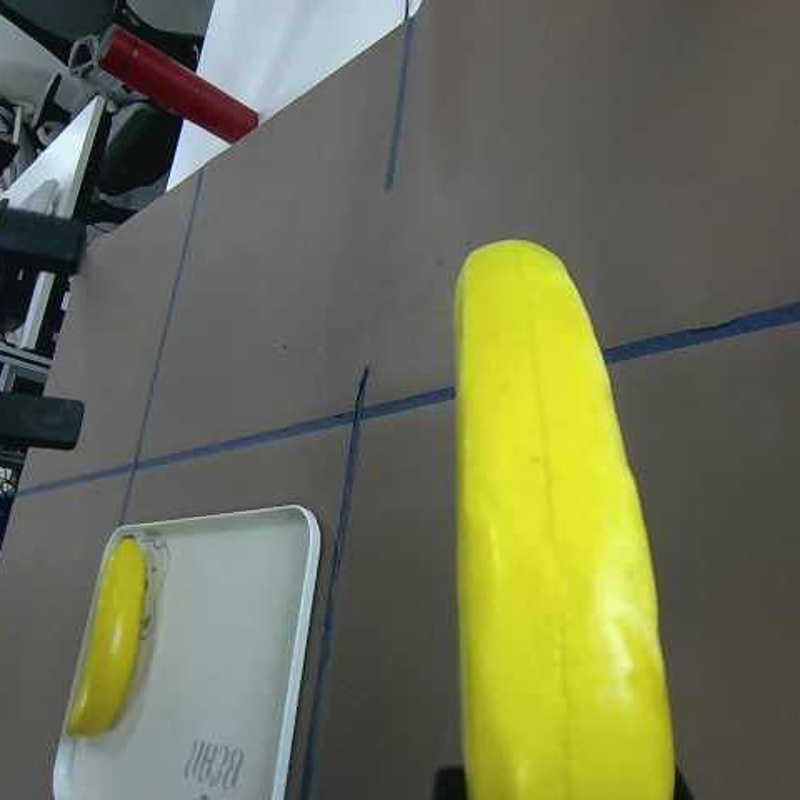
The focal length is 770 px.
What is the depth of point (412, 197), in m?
0.645
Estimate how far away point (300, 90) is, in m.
1.096
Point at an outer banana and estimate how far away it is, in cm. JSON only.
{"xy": [562, 665], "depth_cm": 10.1}
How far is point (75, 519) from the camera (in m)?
0.945
